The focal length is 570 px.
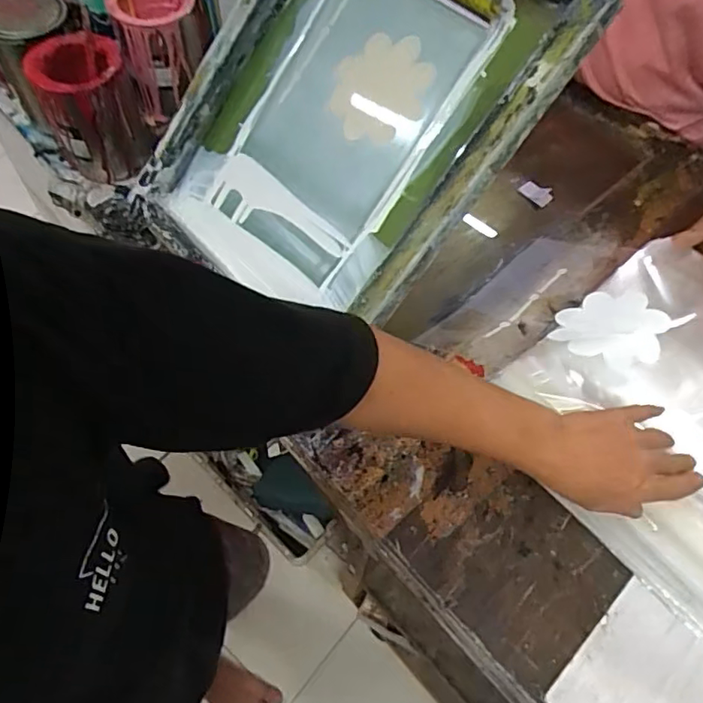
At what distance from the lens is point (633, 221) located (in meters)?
0.798

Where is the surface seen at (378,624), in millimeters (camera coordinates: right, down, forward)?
(52, 537, 1128)

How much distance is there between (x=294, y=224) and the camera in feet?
2.124

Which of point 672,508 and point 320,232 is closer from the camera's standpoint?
point 672,508

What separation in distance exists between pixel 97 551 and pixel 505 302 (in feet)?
1.826

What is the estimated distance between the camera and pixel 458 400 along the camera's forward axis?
437mm

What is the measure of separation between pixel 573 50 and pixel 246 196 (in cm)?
37.8

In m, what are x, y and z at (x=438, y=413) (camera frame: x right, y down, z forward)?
(0.066, 0.047, 0.437)

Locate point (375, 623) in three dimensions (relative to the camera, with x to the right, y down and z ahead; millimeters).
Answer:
(47, 536, 1132)

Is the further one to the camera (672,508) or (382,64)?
(382,64)

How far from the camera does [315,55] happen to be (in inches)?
26.08

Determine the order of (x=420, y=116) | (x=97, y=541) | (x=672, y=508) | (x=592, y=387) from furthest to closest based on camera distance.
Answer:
(x=420, y=116) > (x=592, y=387) > (x=672, y=508) > (x=97, y=541)

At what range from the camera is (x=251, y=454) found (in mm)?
1360

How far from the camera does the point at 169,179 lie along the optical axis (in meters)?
0.727

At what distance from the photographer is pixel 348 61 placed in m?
0.642

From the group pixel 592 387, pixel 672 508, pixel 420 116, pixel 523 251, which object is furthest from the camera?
pixel 523 251

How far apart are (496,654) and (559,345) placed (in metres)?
0.297

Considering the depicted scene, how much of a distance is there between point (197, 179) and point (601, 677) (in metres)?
0.693

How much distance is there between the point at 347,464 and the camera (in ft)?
1.997

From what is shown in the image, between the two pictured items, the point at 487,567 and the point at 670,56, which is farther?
the point at 670,56

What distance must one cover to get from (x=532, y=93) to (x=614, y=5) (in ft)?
0.314

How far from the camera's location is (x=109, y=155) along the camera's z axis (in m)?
0.780

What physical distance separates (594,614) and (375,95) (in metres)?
0.576
